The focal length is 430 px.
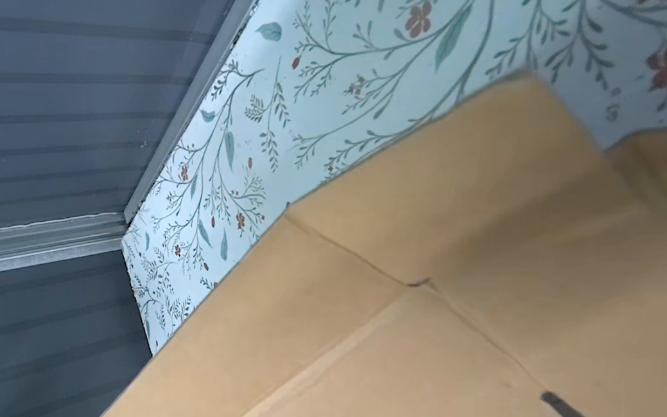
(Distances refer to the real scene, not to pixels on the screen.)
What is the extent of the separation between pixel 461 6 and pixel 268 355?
0.617 feet

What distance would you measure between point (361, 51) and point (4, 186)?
442 millimetres

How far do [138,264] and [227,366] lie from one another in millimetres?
504

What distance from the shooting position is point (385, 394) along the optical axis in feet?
0.52

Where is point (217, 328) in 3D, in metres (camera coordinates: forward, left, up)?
(0.135, 0.038, -0.037)

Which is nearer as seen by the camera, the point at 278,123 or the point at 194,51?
the point at 278,123

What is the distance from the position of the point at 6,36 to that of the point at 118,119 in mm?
161

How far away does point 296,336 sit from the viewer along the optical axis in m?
0.14

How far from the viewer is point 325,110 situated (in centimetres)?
31.3

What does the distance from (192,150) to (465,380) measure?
356 mm

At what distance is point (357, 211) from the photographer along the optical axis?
12.4 cm

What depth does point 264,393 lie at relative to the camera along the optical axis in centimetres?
15.4

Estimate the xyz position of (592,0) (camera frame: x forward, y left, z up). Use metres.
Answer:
(0.215, -0.095, 0.074)

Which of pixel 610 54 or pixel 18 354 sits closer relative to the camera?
pixel 610 54

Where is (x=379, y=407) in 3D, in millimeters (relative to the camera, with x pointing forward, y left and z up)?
(162, -16, -68)

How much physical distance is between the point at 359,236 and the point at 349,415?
74 millimetres

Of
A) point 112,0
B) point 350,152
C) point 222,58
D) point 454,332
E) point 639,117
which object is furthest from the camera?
point 222,58

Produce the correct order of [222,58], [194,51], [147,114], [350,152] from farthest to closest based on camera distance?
1. [147,114]
2. [194,51]
3. [222,58]
4. [350,152]

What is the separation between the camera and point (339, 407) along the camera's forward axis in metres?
0.16

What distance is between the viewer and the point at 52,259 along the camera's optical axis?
583mm

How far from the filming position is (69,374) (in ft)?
1.75

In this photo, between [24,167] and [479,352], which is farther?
[24,167]

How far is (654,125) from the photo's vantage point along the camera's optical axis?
0.672 feet
